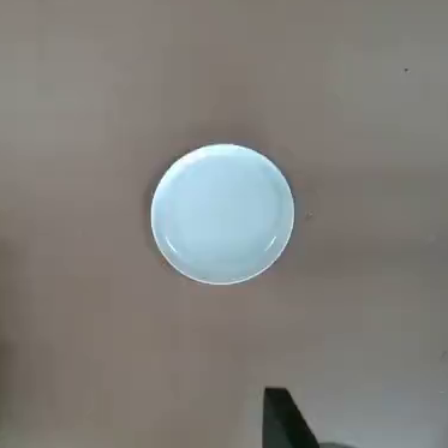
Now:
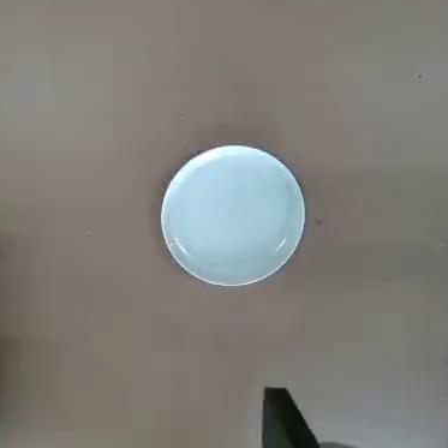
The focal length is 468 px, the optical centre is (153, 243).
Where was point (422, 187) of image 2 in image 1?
[411, 181]
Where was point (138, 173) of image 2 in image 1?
[127, 174]
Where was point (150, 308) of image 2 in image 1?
[143, 308]
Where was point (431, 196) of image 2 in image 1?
[421, 190]
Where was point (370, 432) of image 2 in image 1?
[367, 428]
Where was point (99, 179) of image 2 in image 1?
[88, 181]
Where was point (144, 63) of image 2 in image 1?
[130, 64]
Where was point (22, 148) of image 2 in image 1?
[11, 152]
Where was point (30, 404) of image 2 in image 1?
[26, 407]
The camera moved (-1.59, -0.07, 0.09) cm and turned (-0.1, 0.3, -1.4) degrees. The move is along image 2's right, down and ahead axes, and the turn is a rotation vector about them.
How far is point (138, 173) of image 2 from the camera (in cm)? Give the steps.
In image 1: (127, 174)
Lens distortion: small
Corrected for the turn = (127, 174) rotated by (0.1, -0.3, 1.4) degrees = (126, 172)
Disparity in x = 126 − 138 = -12 px
Pixels from centre = 126 − 153 = -27 px
Depth = (focal length × move right − pixels from centre × move ahead) ÷ disparity = (468 × (-1.59) − (-27) × 0.09) ÷ (-12) = (-744.12 − (-2.43)) ÷ (-12) = -741.69 ÷ (-12) = 61.8 cm
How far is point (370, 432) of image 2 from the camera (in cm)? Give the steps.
In image 1: (367, 428)
Lens distortion: small
Corrected for the turn = (367, 428) rotated by (0.1, -0.3, 1.4) degrees = (359, 432)
Disparity in x = 359 − 370 = -11 px
Pixels from centre = 359 − 153 = 206 px
Depth = (focal length × move right − pixels from centre × move ahead) ÷ disparity = (468 × (-1.59) − 206 × 0.09) ÷ (-11) = (-744.12 − 18.54) ÷ (-11) = -762.66 ÷ (-11) = 69.3 cm
